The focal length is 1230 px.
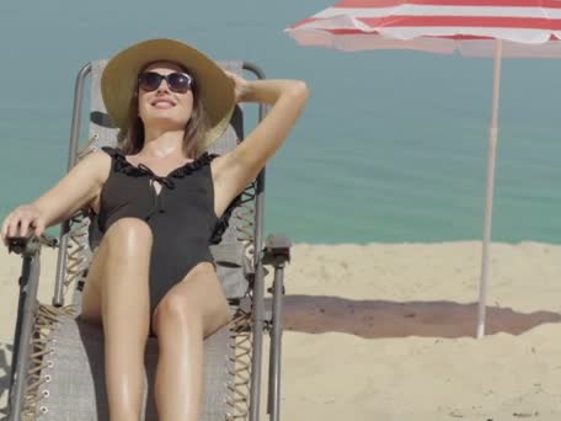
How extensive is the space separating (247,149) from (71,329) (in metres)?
0.94

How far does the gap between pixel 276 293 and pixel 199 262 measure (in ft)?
0.91

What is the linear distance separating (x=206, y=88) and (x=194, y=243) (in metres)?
0.82

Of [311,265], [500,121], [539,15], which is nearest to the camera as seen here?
[539,15]

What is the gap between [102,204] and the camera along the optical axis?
4.41m

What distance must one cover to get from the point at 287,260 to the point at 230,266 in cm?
62

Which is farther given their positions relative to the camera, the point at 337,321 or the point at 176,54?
the point at 337,321

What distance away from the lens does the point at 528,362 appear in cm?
617

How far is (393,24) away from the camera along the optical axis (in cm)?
569

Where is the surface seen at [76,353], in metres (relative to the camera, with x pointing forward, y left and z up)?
(4.02, 0.67, -0.47)

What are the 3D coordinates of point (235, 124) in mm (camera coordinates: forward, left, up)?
(5120, 187, 356)

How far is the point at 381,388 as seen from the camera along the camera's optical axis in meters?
5.79

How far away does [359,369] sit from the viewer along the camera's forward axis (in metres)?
6.06

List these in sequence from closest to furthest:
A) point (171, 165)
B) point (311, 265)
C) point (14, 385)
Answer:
point (14, 385) → point (171, 165) → point (311, 265)

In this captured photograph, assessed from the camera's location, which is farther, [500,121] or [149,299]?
[500,121]

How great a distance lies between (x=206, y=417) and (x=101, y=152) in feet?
3.75

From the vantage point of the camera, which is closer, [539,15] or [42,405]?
[42,405]

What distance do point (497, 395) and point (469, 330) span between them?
50.5 inches

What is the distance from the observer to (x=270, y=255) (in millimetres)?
4156

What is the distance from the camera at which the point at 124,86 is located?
4787mm

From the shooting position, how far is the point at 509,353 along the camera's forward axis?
20.7 feet

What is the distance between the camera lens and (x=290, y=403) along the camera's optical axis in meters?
5.57

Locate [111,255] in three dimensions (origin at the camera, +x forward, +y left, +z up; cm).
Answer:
(379, 52, -14)
